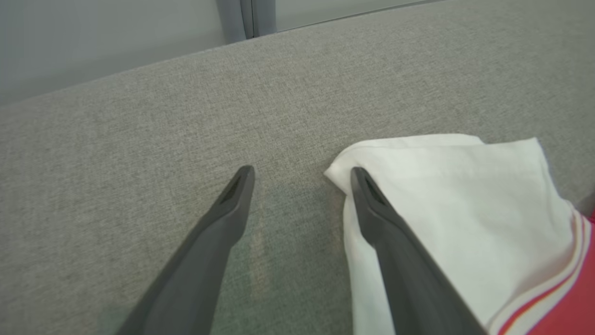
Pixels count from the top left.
| farther from lens, pixel (244, 261) or pixel (496, 12) | Pixel (496, 12). |
| farther from lens, pixel (326, 202) or pixel (254, 326) | Pixel (326, 202). |
| farther from lens, pixel (330, 128) or pixel (254, 291) | Pixel (330, 128). |
| real distance pixel (326, 202) to pixel (244, 261) | 2 in. |
